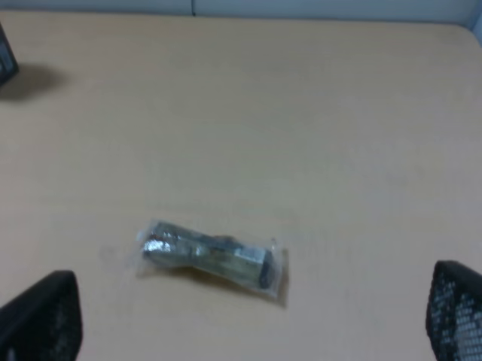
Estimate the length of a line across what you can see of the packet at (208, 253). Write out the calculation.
Physical size ≈ 12.5 cm
Opposite edges: (142, 236), (281, 273)
Size in the image = √((281 - 142)² + (273 - 236)²) = 144 px
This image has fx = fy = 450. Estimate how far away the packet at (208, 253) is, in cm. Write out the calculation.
Distance = focal length × physical size / size in the image = 450 × 12.5 / 144 = 39.1 cm
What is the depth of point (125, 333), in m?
0.371
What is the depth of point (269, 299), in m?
0.392
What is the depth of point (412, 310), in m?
0.390
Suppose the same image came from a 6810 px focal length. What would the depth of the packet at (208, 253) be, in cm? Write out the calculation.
Distance = focal length × physical size / size in the image = 6810 × 12.5 / 144 = 591.1 cm
